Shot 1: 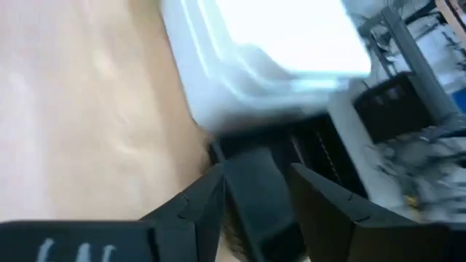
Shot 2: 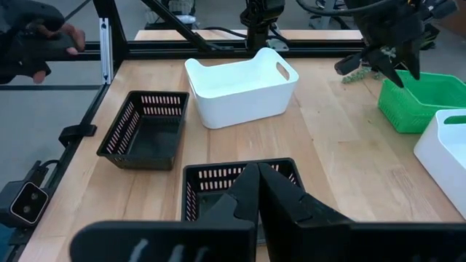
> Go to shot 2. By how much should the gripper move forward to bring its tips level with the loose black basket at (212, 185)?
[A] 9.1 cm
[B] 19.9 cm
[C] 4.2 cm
B
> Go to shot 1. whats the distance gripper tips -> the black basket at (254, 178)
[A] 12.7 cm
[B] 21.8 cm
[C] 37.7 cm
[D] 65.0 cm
A
